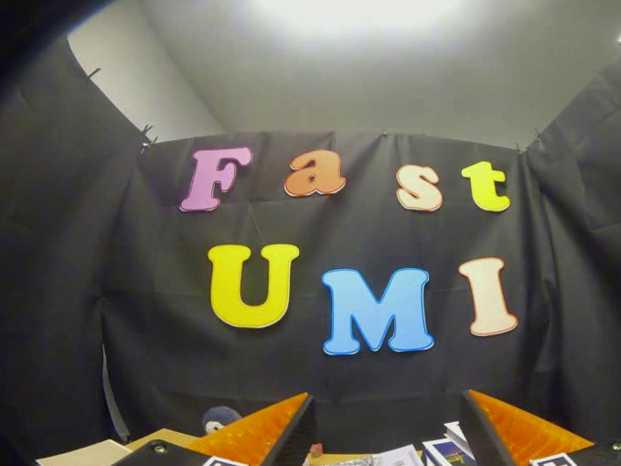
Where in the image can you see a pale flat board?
(83, 460)

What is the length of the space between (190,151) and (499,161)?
1387 mm

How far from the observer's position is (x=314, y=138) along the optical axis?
1257mm

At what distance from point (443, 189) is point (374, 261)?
43.9 cm

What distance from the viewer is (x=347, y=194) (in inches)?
43.87

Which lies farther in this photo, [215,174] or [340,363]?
[215,174]

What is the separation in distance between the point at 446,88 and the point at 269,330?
90.65 inches

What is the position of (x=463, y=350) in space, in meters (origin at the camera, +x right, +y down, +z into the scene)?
(0.473, 0.422, 0.789)

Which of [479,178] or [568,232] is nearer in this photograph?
[568,232]

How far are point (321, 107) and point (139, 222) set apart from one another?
1985 millimetres

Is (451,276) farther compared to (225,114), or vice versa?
(225,114)

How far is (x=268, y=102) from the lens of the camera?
2574mm

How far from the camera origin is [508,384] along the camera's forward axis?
69.0 cm

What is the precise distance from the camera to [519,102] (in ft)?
5.88

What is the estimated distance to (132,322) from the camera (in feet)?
3.15

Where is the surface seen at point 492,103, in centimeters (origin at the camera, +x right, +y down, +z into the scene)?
(135.2, -129.5, 191.6)

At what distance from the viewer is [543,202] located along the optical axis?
36.34 inches

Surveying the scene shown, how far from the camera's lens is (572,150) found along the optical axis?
742mm
